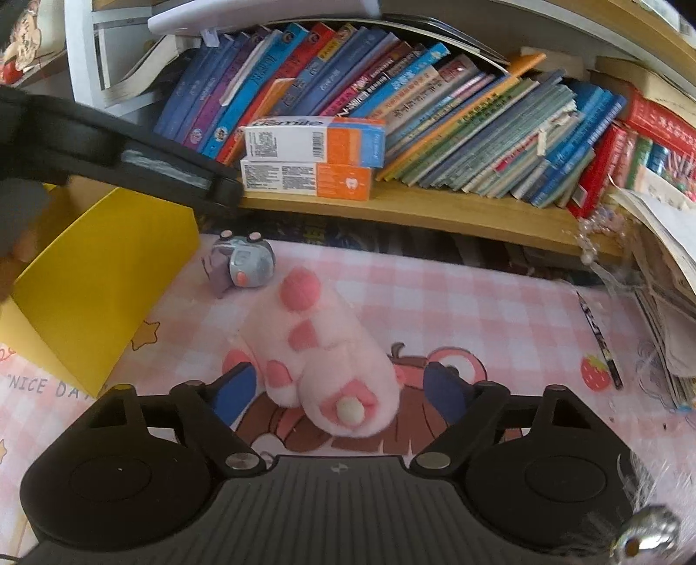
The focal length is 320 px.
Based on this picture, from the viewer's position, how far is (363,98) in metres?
0.309

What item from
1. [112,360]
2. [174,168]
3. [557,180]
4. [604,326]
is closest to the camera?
[174,168]

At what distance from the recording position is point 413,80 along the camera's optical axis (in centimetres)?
28.6

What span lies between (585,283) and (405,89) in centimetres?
32.4

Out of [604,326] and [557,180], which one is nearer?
[604,326]

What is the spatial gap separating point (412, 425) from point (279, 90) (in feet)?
1.171

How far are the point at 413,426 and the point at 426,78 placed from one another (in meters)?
0.330

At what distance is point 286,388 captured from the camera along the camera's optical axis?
173 mm

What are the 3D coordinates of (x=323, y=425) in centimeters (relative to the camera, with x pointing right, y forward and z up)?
(-0.8, 16.8, -7.5)

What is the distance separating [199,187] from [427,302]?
0.749 ft

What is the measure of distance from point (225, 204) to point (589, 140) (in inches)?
15.85

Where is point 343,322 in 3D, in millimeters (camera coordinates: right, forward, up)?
(4, 173, -18)

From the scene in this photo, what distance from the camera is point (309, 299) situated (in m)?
0.172

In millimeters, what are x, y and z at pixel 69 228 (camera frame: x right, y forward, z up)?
(-183, 163, 41)

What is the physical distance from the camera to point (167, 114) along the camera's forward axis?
0.361 meters

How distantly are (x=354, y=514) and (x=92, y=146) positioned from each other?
10.1 centimetres

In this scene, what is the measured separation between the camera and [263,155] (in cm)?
32.1

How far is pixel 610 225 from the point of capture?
30.1cm

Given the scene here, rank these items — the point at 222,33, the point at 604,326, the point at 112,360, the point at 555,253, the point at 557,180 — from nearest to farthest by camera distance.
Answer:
the point at 112,360, the point at 604,326, the point at 222,33, the point at 557,180, the point at 555,253

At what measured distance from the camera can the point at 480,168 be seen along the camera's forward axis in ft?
1.093

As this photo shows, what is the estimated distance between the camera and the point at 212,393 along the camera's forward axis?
0.095m

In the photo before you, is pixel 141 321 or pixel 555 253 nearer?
pixel 141 321

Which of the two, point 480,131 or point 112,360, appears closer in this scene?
point 112,360
